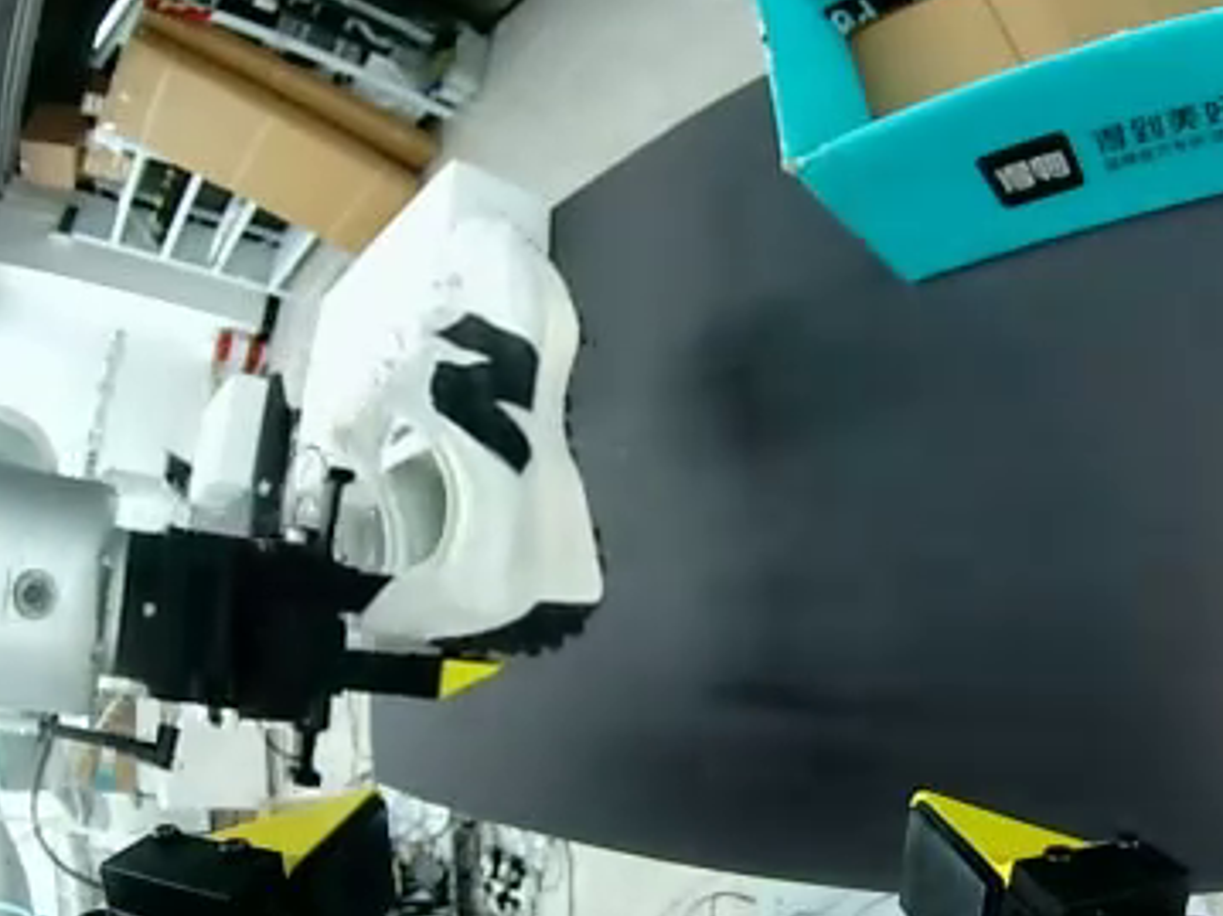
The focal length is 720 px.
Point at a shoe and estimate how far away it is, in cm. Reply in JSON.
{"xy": [468, 512], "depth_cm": 33.7}
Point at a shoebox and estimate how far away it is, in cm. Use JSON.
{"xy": [1091, 11], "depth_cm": 35.5}
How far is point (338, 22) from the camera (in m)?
2.67
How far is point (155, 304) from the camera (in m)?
4.15
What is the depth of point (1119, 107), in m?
0.26
